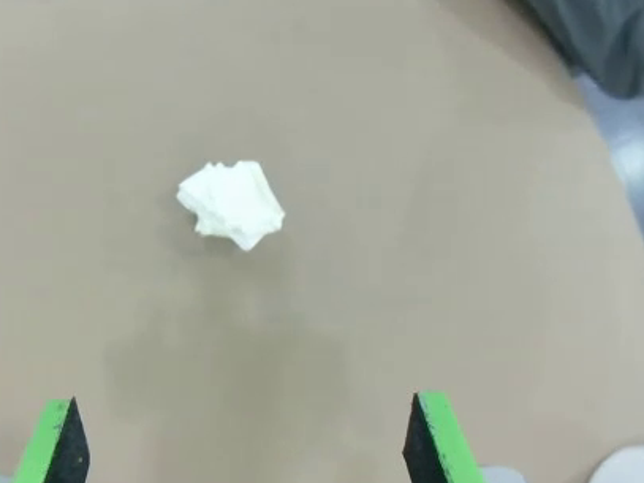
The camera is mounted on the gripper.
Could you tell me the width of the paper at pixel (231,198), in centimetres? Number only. 5.7
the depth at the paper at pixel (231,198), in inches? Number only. 15.4
